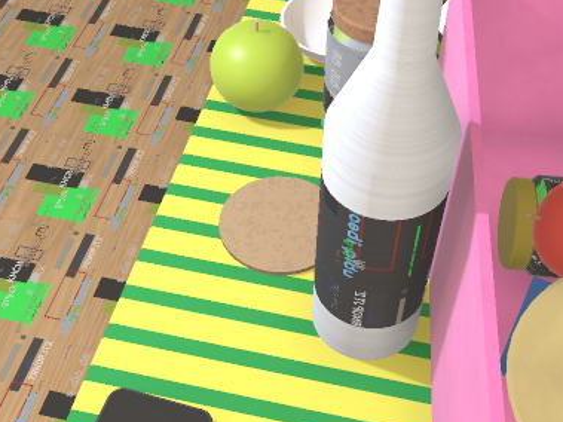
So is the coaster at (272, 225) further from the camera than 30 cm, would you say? Yes.
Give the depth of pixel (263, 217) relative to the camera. 66.5 cm.
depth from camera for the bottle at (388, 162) 44.4 cm.
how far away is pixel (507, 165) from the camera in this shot 70.5 cm.
